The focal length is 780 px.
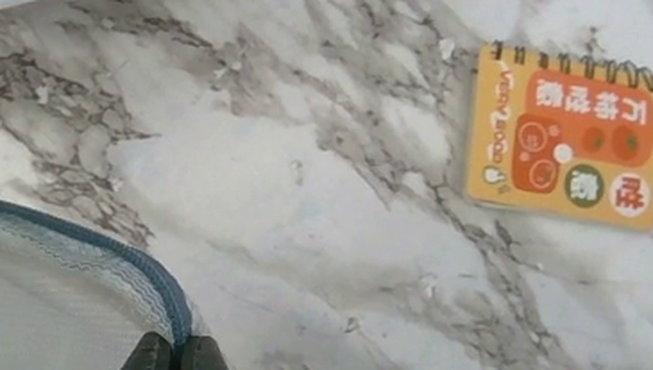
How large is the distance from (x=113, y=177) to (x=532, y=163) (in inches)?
8.14

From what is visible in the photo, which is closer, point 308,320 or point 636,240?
point 308,320

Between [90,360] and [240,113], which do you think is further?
[240,113]

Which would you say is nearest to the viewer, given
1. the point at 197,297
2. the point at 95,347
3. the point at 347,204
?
the point at 95,347

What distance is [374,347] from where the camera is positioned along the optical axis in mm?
380

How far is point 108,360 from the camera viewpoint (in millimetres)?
168

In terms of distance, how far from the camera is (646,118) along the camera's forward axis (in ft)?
1.402

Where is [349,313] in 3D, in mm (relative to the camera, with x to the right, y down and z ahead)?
(10, 63, 380)

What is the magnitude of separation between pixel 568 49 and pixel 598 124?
46 millimetres

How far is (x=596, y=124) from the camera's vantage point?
1.375 ft

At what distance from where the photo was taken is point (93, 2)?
37.5cm

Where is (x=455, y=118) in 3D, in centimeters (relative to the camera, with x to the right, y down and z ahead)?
(6.4, -3.3, 41.3)

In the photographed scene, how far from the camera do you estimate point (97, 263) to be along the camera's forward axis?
15.1 cm

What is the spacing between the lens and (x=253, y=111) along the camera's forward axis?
38.6 cm

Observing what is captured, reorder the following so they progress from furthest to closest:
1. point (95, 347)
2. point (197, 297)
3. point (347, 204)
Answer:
point (347, 204)
point (197, 297)
point (95, 347)

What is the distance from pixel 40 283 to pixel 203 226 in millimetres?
200

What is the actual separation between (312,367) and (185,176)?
11.1 centimetres

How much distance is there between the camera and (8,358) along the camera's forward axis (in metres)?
0.181

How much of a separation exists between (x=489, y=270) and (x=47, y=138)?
0.228m

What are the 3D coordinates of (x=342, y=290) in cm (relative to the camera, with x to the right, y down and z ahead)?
(0.7, 5.2, 38.1)

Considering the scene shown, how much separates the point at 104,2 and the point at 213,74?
0.064 meters

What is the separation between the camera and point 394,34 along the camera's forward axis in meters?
0.413
